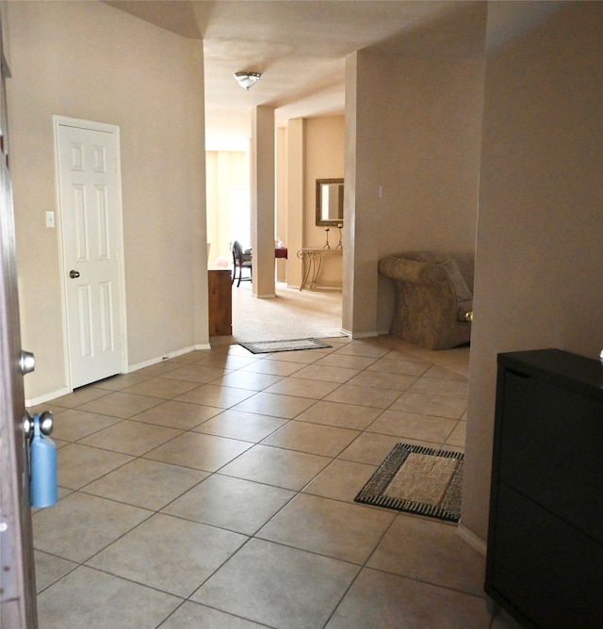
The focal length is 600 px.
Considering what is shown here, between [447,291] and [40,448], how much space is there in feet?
16.4

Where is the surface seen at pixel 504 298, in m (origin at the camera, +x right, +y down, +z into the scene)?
(0.72, -0.06, 2.14)

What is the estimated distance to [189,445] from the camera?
133 inches

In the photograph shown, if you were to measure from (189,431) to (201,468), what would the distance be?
55 cm

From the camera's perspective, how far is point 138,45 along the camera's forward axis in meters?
4.85

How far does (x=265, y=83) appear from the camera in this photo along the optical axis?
7266 millimetres

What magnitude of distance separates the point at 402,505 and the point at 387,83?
464 centimetres

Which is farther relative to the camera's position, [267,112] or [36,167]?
[267,112]

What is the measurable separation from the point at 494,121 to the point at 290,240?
8.23 metres

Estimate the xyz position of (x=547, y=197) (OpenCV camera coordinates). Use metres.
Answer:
(0.78, -0.37, 1.92)

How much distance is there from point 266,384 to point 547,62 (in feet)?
10.5

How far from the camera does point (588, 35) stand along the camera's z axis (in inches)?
67.5

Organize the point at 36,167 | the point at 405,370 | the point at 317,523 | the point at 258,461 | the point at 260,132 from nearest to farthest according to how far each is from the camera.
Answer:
the point at 317,523 < the point at 258,461 < the point at 36,167 < the point at 405,370 < the point at 260,132

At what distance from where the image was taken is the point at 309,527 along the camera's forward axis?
251 centimetres

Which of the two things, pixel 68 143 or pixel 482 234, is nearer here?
pixel 482 234

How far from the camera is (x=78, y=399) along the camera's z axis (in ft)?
13.9

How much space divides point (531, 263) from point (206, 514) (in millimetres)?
1686

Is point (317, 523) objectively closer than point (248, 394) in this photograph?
Yes

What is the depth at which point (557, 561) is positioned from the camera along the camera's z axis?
1619 mm

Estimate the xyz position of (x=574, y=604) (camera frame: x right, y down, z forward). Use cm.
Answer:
(70, 75, 155)

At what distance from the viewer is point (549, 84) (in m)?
1.88

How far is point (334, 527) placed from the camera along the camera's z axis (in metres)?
2.51

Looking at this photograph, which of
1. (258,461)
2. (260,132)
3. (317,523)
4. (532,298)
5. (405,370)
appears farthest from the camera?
(260,132)
